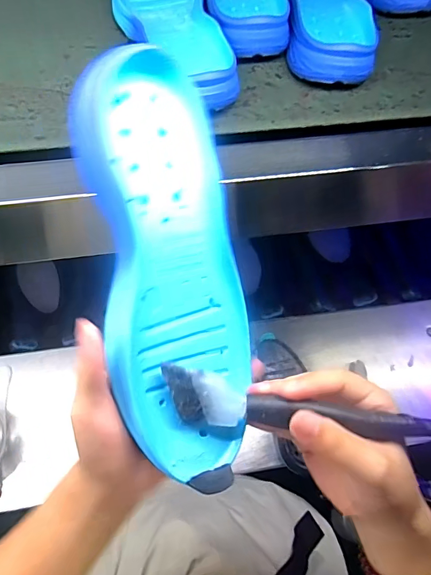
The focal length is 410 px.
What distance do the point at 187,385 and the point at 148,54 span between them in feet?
0.619

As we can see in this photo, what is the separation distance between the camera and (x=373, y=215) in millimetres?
1065

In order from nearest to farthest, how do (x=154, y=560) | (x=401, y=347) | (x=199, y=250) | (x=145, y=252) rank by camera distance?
1. (x=145, y=252)
2. (x=199, y=250)
3. (x=154, y=560)
4. (x=401, y=347)

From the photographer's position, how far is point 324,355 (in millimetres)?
745

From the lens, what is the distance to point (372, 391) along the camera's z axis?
260mm

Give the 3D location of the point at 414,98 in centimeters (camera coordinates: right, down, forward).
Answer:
(19.0, -18.3, 42.7)

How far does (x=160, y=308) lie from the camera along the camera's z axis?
251mm

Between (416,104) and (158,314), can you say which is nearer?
(158,314)

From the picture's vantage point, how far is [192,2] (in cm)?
43.0

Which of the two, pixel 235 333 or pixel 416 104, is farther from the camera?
pixel 416 104

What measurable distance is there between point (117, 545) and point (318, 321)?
48.6cm

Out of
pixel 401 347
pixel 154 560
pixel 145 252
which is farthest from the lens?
pixel 401 347

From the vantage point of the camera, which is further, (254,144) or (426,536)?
(254,144)

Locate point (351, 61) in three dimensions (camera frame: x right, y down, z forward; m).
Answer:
(0.118, -0.201, 0.387)

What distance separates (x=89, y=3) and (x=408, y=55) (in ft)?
1.123

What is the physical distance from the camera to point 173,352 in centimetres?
25.7

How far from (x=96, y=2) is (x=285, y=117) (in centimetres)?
24.2

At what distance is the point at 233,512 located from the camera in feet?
1.496

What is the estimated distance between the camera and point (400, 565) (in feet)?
0.912

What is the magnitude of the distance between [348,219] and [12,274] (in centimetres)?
82.6

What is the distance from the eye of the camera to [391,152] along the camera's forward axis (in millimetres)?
385

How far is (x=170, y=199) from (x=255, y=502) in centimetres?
39.2

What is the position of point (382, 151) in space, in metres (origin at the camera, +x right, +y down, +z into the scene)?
(0.145, -0.119, 0.385)
